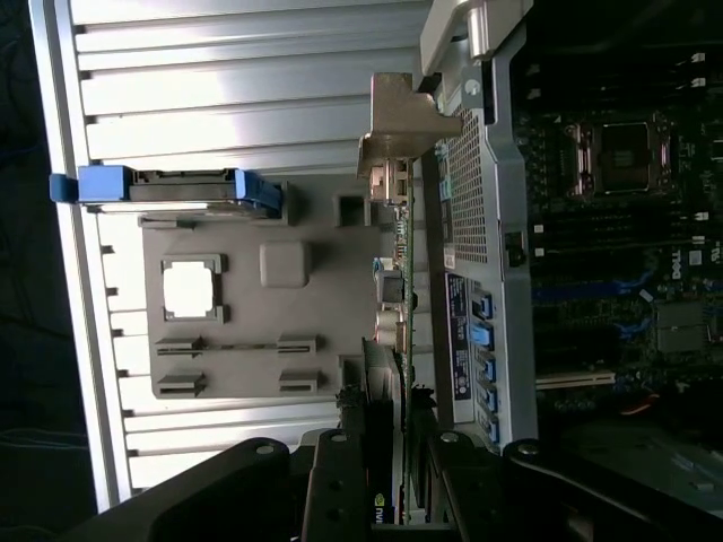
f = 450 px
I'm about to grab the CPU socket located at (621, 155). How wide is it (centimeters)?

8.5 centimeters

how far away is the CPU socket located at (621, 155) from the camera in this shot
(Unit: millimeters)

392 millimeters

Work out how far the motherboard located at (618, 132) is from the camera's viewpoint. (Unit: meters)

0.391 meters

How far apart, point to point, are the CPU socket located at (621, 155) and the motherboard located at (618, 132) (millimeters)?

20 millimeters

